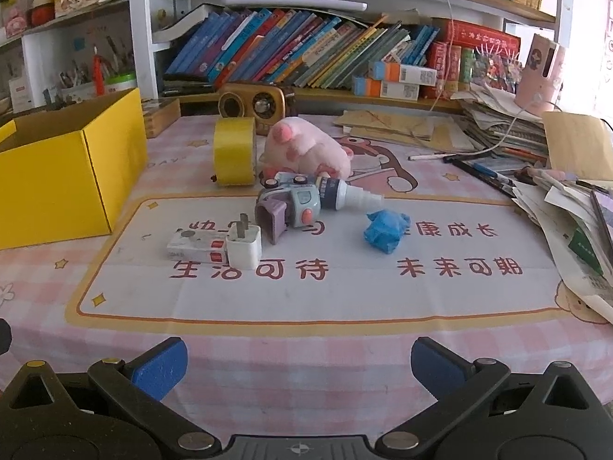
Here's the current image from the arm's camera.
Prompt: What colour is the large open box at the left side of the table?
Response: The large open box is yellow.

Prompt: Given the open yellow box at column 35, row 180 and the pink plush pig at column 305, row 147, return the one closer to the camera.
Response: the open yellow box

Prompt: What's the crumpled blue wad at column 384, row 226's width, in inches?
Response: roughly 1.4 inches

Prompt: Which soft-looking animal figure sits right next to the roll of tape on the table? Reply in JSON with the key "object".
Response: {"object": "pink pig"}

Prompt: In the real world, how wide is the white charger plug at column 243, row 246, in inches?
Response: roughly 1.1 inches

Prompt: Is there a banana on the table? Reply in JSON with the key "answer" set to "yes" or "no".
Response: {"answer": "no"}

